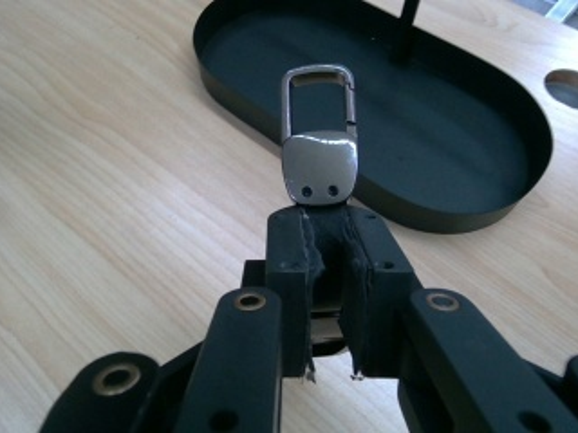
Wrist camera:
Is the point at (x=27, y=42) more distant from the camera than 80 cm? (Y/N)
N
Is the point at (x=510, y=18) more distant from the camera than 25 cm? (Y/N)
Y
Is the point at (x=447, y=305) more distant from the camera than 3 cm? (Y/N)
Y
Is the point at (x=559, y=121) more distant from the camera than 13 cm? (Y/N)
Y
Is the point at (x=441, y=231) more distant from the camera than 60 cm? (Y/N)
N
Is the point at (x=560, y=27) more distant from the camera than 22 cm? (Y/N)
Y
